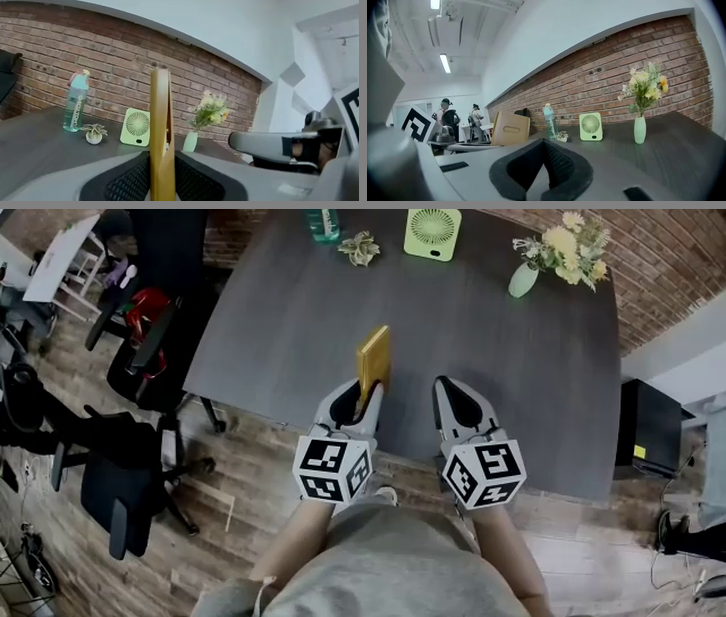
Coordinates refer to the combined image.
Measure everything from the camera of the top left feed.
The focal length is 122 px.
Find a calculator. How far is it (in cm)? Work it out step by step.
Position in the image: (161, 154)
Edges: (149, 158), (174, 158)
Size in pixels = 174 − 149 = 25 px
True size ≈ 2.1 cm
Distance from the camera = focal length × true size ÷ size in pixels = 122 × 2.1 ÷ 25 = 10.2 cm
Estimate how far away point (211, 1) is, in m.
0.777
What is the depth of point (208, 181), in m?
0.062
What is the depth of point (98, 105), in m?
0.741
